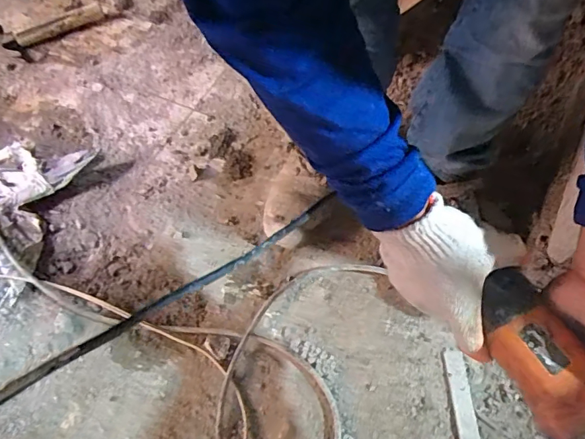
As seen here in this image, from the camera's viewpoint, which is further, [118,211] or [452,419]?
[118,211]

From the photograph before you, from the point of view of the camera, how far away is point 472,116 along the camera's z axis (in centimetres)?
58.9

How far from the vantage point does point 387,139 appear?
1.200 ft

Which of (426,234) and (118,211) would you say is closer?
(426,234)

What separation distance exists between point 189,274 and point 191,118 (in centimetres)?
35.2

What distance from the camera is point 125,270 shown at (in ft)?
2.57

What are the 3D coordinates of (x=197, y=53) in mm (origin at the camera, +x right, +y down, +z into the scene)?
(-211, -370, 1063)

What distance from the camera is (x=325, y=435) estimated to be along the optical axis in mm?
625

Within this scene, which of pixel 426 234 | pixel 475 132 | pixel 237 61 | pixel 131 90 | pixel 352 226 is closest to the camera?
pixel 237 61

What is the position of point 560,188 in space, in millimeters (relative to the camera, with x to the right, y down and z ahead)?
(396, -44, 685)

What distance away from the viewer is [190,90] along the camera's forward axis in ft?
3.30

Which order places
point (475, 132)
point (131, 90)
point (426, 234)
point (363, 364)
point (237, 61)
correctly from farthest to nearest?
point (131, 90), point (363, 364), point (475, 132), point (426, 234), point (237, 61)

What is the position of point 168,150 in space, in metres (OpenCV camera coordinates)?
(-0.242, -0.134, 0.926)

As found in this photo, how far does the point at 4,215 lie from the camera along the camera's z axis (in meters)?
0.80

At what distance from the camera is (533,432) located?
1.987ft

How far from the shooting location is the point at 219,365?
680 millimetres

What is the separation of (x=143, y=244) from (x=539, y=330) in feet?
2.05

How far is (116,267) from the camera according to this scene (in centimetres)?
78.6

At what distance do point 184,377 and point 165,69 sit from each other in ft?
2.22

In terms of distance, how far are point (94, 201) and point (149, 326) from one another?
0.918ft

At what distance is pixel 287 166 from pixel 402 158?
1.501 ft

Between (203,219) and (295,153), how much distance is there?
201 mm
